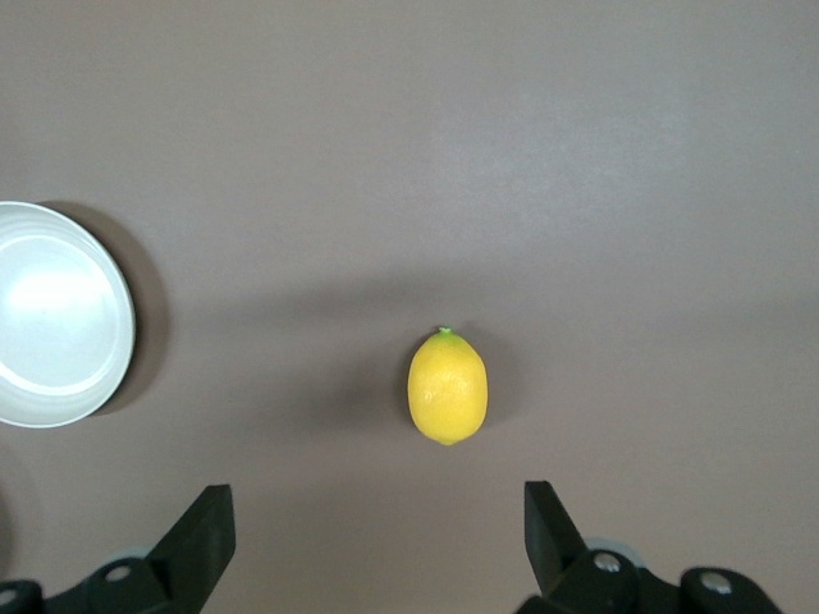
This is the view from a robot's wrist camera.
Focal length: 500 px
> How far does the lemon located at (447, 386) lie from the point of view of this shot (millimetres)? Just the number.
361
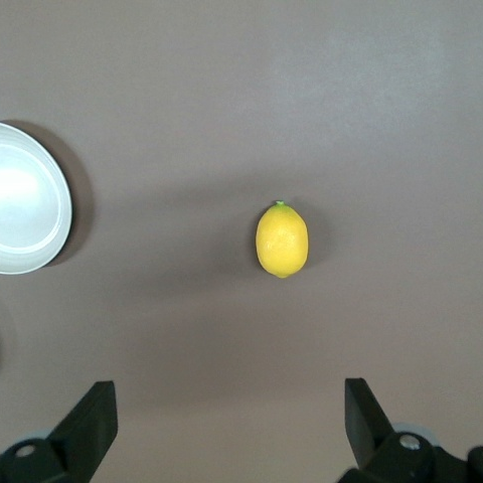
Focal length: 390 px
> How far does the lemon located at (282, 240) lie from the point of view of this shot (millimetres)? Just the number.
439
